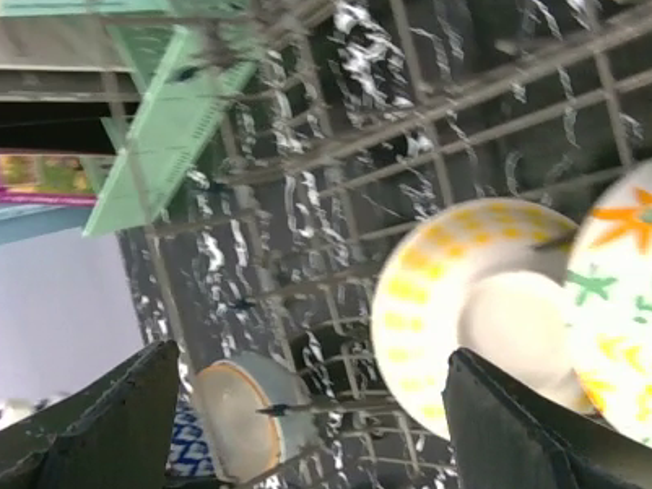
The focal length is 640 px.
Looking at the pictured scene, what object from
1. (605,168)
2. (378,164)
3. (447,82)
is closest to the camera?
(605,168)

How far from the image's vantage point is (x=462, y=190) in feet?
1.405

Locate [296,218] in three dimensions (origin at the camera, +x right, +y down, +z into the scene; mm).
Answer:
(-26, -22, 563)

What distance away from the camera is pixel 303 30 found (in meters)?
0.501

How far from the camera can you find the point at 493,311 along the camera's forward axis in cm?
26.4

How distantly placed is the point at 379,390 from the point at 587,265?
329 millimetres

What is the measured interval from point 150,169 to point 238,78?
0.142 meters

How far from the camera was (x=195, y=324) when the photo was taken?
746mm

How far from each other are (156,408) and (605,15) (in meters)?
0.318

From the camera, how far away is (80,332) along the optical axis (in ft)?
2.739

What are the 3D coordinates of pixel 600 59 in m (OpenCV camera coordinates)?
(0.143, -0.096, 0.337)

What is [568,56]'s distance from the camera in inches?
13.56

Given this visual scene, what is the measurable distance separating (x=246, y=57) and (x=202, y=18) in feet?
0.207

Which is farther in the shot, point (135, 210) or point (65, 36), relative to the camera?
point (135, 210)

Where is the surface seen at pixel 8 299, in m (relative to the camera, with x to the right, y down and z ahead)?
(-0.395, 0.069, 0.779)

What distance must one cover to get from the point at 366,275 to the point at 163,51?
0.869ft

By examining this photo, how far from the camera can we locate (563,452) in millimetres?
83

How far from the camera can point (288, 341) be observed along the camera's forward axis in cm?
61.6

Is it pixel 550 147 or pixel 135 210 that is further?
pixel 135 210

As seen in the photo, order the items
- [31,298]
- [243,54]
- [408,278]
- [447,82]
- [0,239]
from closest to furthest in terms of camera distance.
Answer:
[408,278] → [447,82] → [243,54] → [0,239] → [31,298]

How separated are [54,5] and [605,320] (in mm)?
428

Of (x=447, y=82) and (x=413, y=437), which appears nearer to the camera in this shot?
(x=447, y=82)

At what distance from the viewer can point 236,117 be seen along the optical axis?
0.596 m
